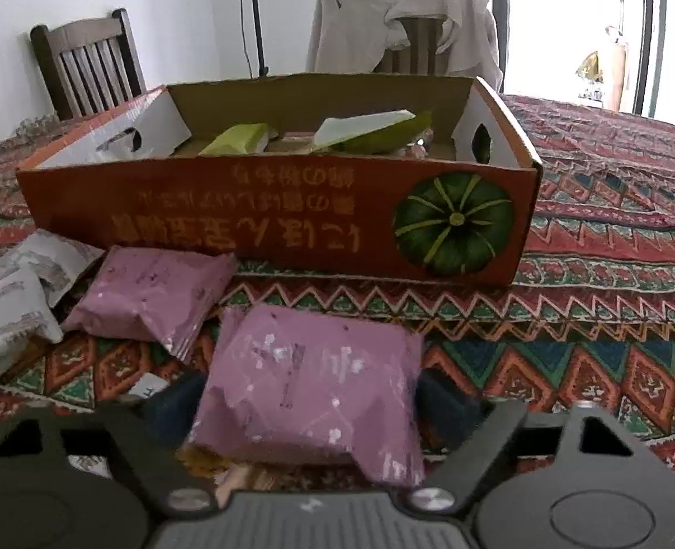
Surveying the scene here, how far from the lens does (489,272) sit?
207 mm

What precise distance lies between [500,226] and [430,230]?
0.035 metres

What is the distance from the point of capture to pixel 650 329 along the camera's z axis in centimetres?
18.0

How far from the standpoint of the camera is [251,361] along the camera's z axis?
0.128 m

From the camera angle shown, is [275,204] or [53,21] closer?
[275,204]

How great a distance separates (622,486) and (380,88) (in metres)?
0.380

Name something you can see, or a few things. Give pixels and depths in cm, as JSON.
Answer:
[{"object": "pink snack packet", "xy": [311, 379], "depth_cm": 12.6}, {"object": "orange cardboard box", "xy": [278, 223], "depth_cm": 21.1}, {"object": "cloth", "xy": [400, 21], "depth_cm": 98.7}]

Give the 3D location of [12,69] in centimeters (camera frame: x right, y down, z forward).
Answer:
(-69.6, -45.3, 61.0)

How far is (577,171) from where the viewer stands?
34.4 centimetres

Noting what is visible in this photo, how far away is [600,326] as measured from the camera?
0.610 ft

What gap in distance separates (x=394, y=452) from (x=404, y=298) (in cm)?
10.7

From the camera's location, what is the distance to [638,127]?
505 millimetres

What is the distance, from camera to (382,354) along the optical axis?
136mm

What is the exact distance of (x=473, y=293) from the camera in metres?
0.211

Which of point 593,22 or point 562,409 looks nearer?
point 562,409

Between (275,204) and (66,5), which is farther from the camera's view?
(66,5)

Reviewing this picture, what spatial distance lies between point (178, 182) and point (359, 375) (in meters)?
0.143

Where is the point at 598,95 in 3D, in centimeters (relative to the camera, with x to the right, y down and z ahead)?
(238.9, -161.7, 297.8)
